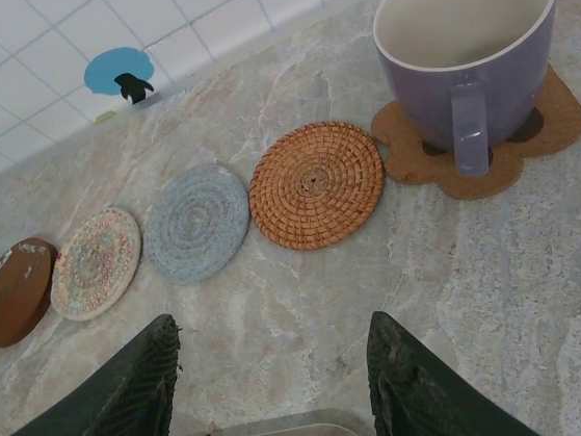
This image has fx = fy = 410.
Which way, right or left, should the robot turn its wrist to bring the purple cup near (468, 52) to the middle of the picture?
right
From the middle of the image, which direction, left or right, should a sideways sweep go so that it reaches the border having never met the purple cup near (468, 52)?
left
Counting pixel columns from the left edge, does the cork coaster near (551, 119) come after the middle column?
yes
